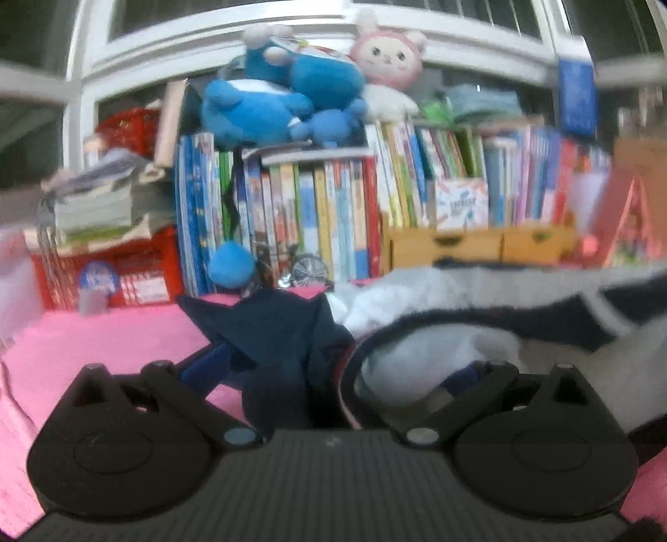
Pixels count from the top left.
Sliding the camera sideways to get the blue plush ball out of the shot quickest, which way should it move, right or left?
right
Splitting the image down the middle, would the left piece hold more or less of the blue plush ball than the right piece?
more
